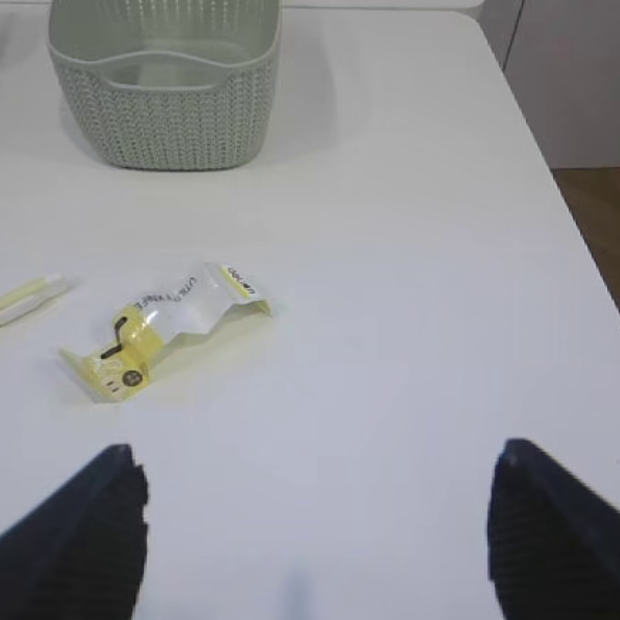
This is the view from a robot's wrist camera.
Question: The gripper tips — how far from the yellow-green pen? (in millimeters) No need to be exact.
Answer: 342 mm.

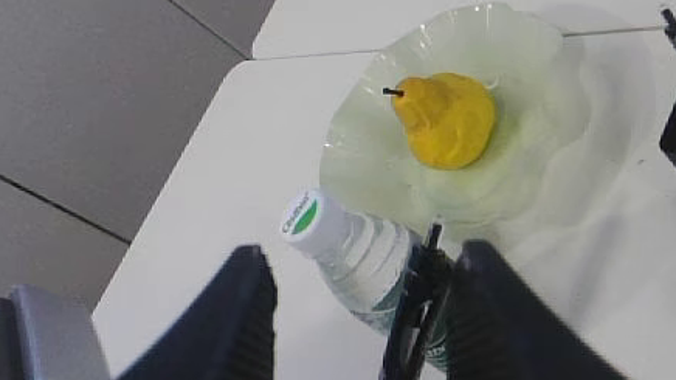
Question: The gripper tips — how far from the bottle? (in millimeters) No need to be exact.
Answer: 281 mm.

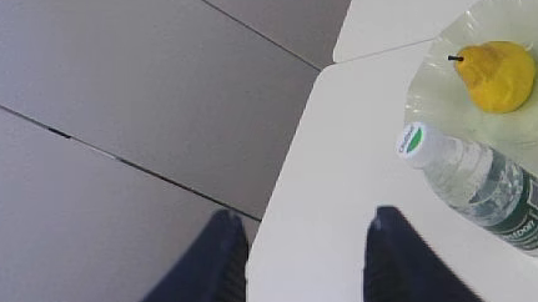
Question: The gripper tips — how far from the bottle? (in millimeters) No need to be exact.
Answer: 363 mm.

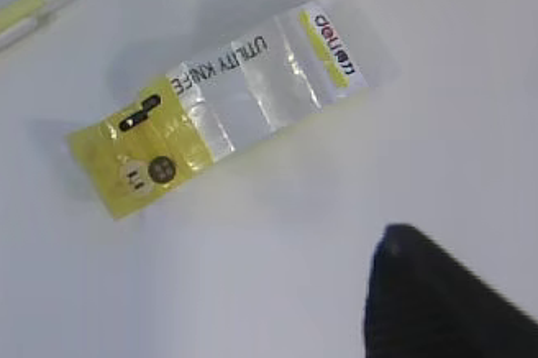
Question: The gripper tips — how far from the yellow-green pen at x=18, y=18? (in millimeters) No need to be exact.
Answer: 218 mm.

